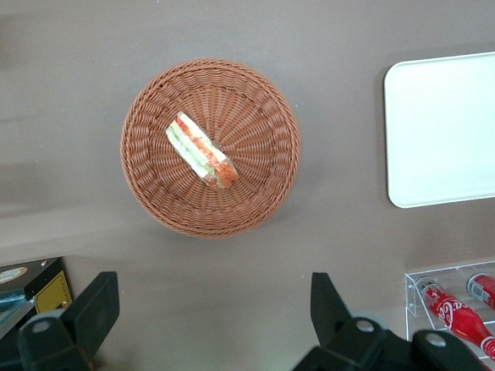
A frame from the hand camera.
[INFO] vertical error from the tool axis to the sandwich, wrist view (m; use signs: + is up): +0.031
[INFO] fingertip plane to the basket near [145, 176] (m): 0.401
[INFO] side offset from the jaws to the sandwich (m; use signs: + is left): +0.043
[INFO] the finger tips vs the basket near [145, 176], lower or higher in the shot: lower
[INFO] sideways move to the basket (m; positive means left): +0.150
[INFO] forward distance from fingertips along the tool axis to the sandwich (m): 0.327
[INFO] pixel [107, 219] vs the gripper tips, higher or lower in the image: higher
